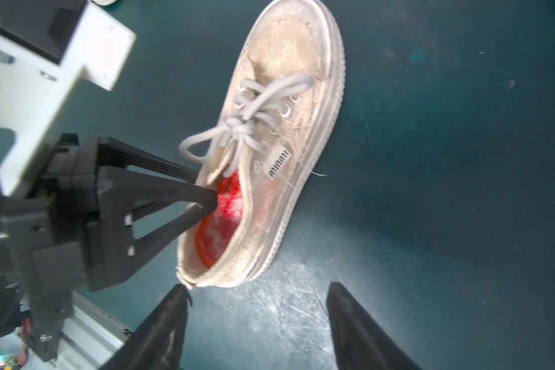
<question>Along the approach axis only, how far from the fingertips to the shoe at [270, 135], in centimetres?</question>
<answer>9 cm from the fingertips.</answer>
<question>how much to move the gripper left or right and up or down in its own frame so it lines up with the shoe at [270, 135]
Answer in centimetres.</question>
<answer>In gripper coordinates, pointing the fingers straight at the shoe at [270, 135] calls for a shift of 1 cm to the right and 4 cm up.</answer>
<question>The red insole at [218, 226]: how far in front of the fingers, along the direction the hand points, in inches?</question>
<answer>Something like 3 in.</answer>
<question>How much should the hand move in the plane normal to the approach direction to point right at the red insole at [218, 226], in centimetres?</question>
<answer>Move 3 cm to the left and 3 cm down.</answer>
